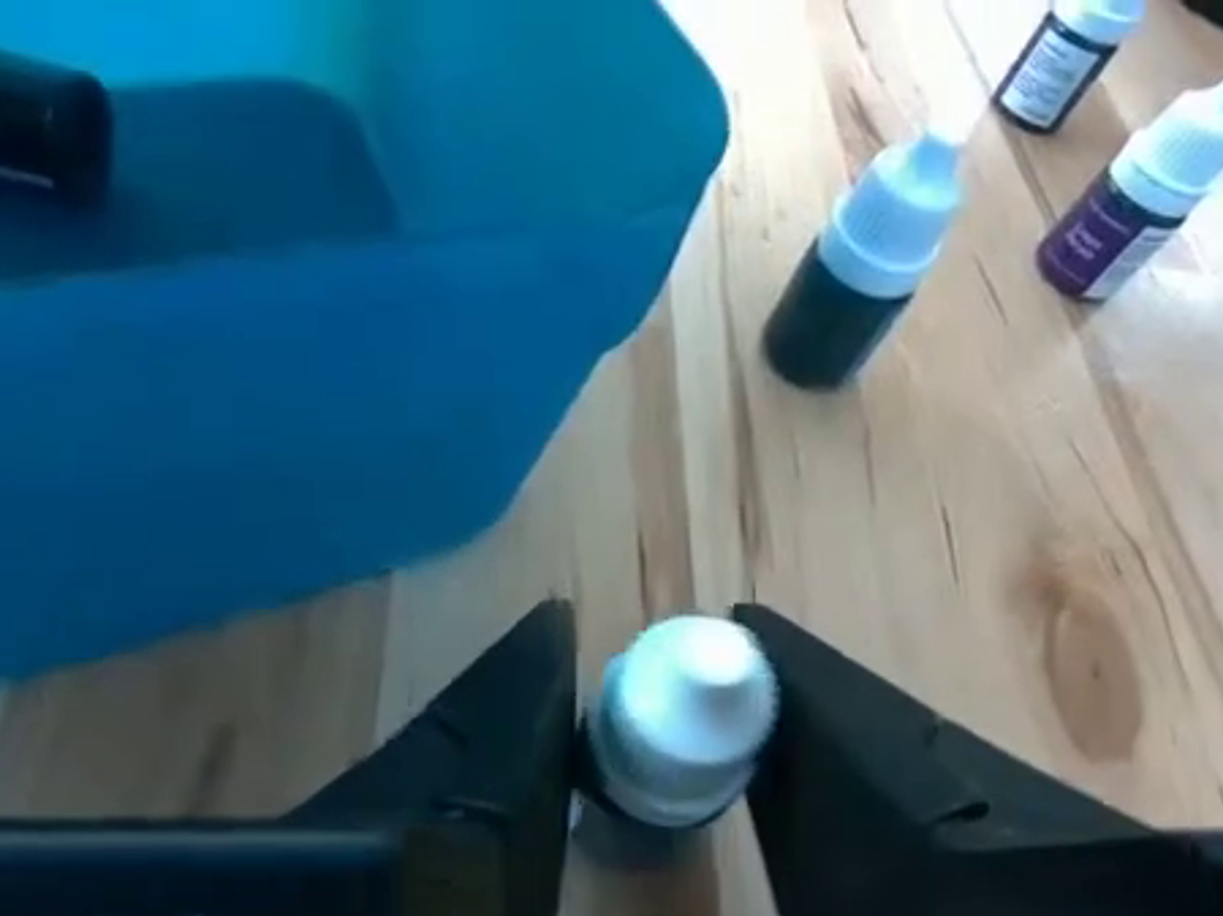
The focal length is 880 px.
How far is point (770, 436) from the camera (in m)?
0.149
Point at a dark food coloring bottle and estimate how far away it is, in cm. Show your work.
Location: (868, 259)
Edges: (793, 381), (945, 136)
Size in pixels = sqrt((945 - 793)**2 + (381 - 136)**2) = 288 px
Physical size ~ 4.6 cm
Depth = focal length * physical size / size in pixels = 880 * 4.6 / 288 = 14.1 cm
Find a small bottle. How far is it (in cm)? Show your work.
Location: (1140, 199)
Edges: (1123, 147), (1193, 207)
Size in pixels = sqrt((1193 - 1123)**2 + (207 - 147)**2) = 92 px
Physical size ~ 1.8 cm
Depth = focal length * physical size / size in pixels = 880 * 1.8 / 92 = 17.2 cm
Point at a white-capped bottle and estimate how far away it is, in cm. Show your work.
Location: (680, 716)
Edges: (590, 708), (750, 776)
Size in pixels = sqrt((750 - 590)**2 + (776 - 708)**2) = 174 px
Physical size ~ 1.6 cm
Depth = focal length * physical size / size in pixels = 880 * 1.6 / 174 = 8.1 cm
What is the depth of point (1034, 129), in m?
0.219
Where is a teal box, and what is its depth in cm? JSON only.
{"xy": [101, 422], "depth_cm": 7.0}
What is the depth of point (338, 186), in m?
0.157
